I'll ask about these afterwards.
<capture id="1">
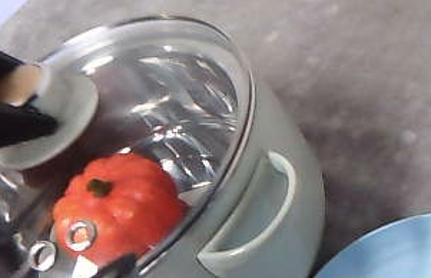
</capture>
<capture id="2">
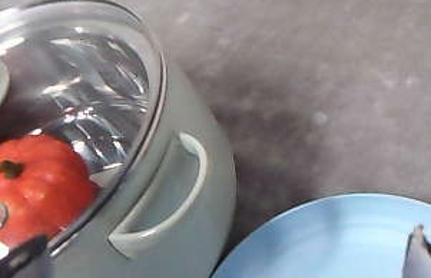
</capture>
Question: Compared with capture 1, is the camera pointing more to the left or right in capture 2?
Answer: right

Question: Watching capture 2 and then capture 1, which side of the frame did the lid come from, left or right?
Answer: left

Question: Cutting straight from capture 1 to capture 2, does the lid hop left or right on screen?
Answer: left

